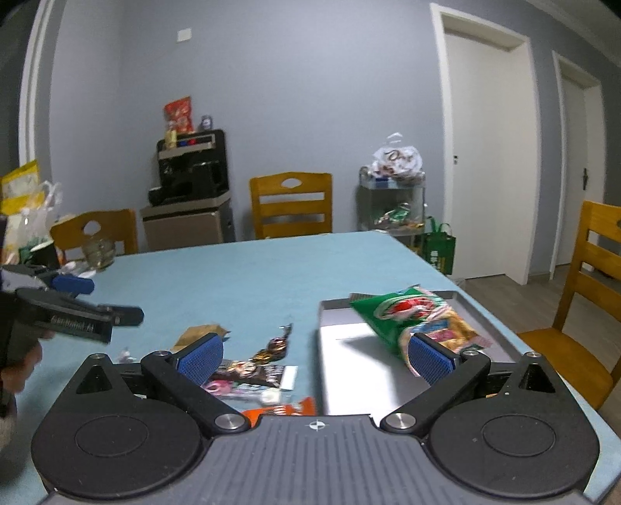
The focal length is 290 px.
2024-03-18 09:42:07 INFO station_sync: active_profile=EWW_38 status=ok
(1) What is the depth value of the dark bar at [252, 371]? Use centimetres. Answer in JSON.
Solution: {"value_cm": 28.5}
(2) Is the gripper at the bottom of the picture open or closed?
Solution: The gripper is open.
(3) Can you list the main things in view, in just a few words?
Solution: Table, tray, snack packets, chairs, doors, gripper
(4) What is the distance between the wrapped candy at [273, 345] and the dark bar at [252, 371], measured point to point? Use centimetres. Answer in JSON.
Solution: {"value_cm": 4.8}
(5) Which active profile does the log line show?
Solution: The log line shows the active profile as EWW_38.
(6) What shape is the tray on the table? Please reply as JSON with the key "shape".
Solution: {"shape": "rectangular"}
